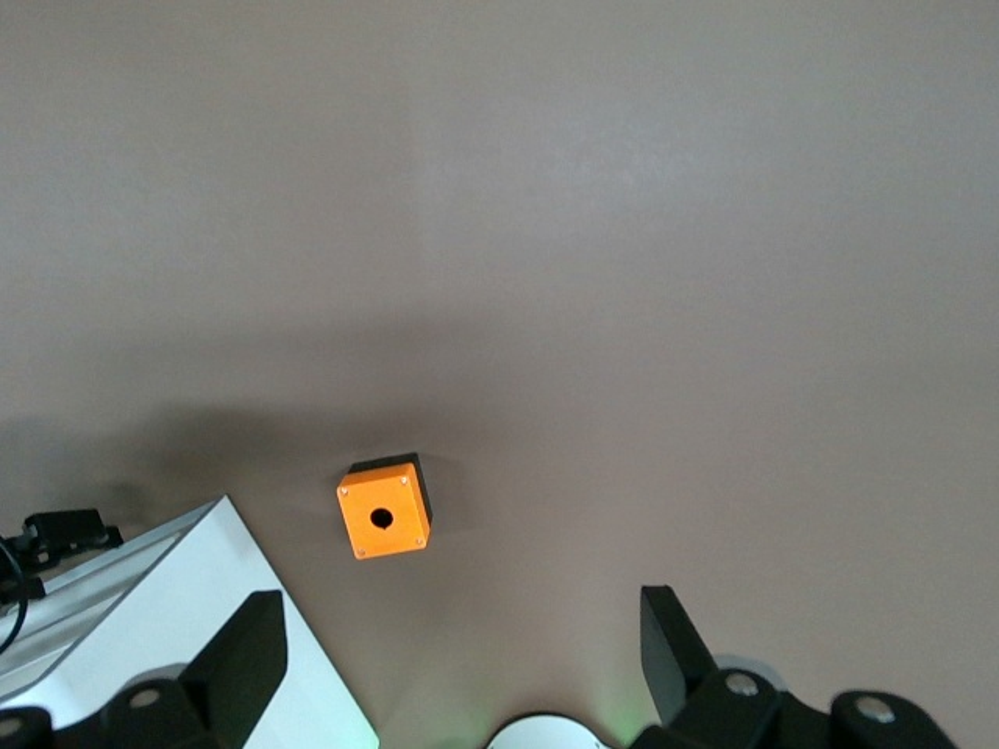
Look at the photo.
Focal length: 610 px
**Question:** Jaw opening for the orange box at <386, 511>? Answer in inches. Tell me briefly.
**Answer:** Around 3.2 inches across.

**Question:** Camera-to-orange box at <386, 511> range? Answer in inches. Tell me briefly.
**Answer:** Roughly 23.5 inches.

